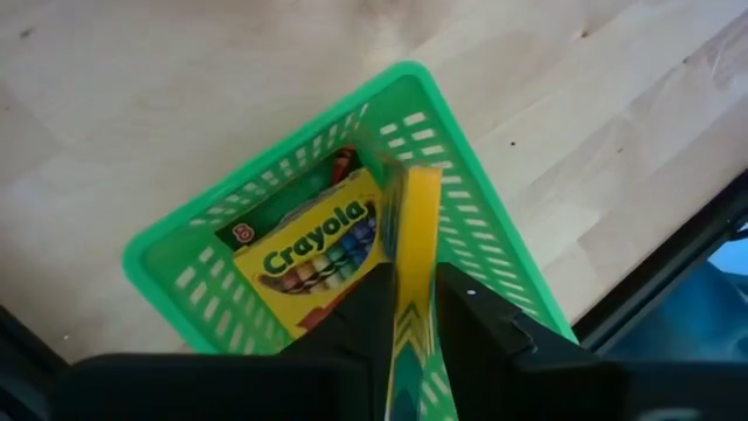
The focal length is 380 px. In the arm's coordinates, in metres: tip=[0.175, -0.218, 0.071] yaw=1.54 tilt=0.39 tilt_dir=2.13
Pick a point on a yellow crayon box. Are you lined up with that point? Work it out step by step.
Yellow crayon box: pixel (312, 257)
Going straight down, the gripper lands at: (412, 280)
Offset right in the image ~ -0.019 m
Offset up in the image ~ -0.008 m (measured in the arm's xy plane; from this camera angle, the point appears above the landing spot)
Image right, in the arm's axes = (cos(yaw), sin(yaw)) = (cos(1.54), sin(1.54)) = (0.031, 1.000)
Image up, in the arm's axes = (-sin(yaw), cos(yaw)) = (-1.000, 0.031)
Move = offset right * image right + offset up * image up = -0.019 * (0.031, 1.000) + (-0.008) * (-1.000, 0.031) = (0.007, -0.019) m
Target = tip + move = (0.175, -0.218) + (0.007, -0.019) = (0.182, -0.237) m
Length of the move = sqrt(0.007**2 + (-0.019)**2) = 0.02025 m
Lined up (within 0.02 m)? 0.02025 >= 0.02, so no
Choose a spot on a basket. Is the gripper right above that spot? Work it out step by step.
Basket: pixel (393, 116)
Going straight down, the gripper lands at: (412, 280)
Offset right in the image ~ 0.009 m (measured in the arm's xy plane; from this camera angle, the point appears left of the landing spot)
Offset up in the image ~ 0.051 m
Image right, in the arm's axes = (cos(yaw), sin(yaw)) = (cos(1.54), sin(1.54)) = (0.031, 1.000)
Image up, in the arm's axes = (-sin(yaw), cos(yaw)) = (-1.000, 0.031)
Move = offset right * image right + offset up * image up = 0.009 * (0.031, 1.000) + 0.051 * (-1.000, 0.031) = (-0.051, 0.011) m
Target = tip + move = (0.175, -0.218) + (-0.051, 0.011) = (0.124, -0.207) m
Length of the move = sqrt((-0.051)**2 + 0.011**2) = 0.052 m
Lined up (within 0.02 m)? 0.052 >= 0.02, so no
